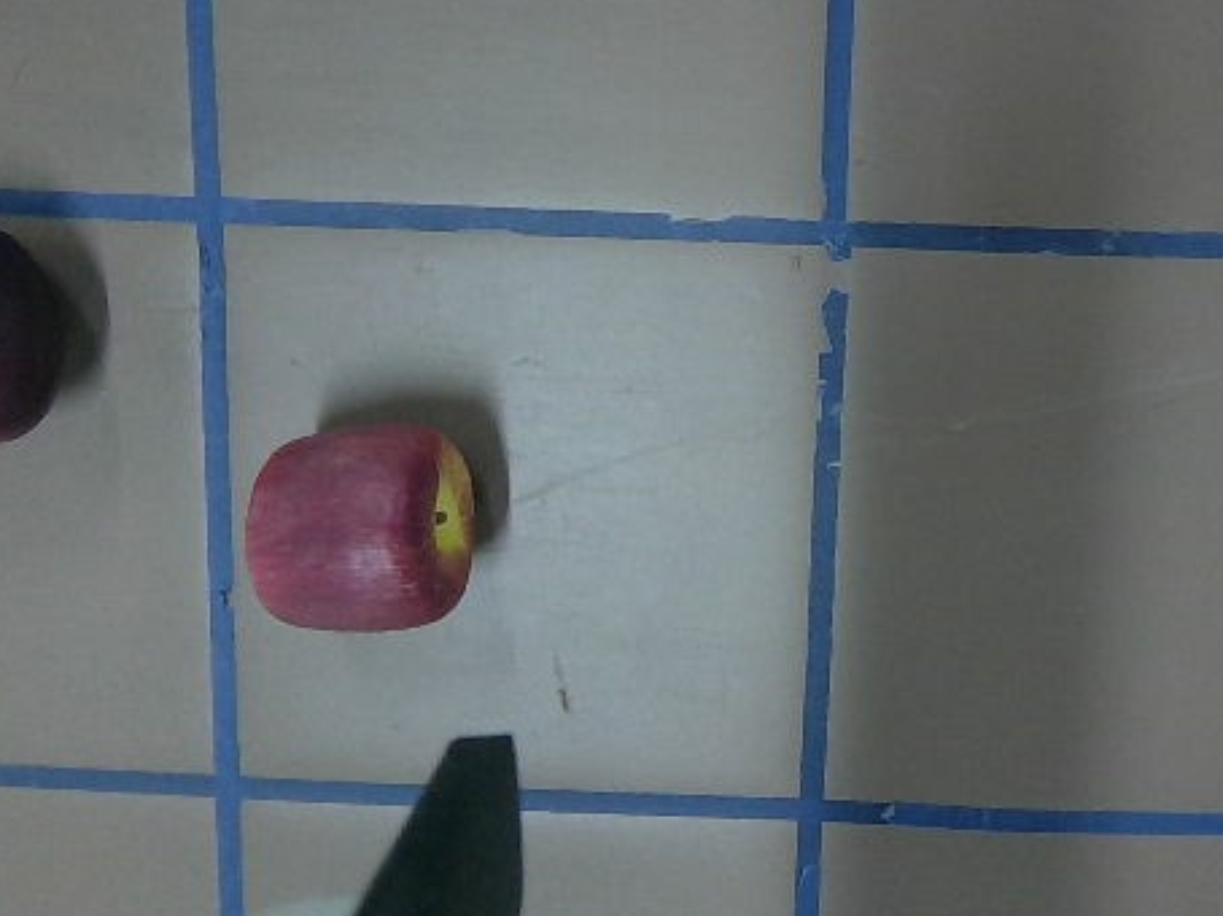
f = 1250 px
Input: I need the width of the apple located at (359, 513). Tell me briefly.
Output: Maybe 78 millimeters.
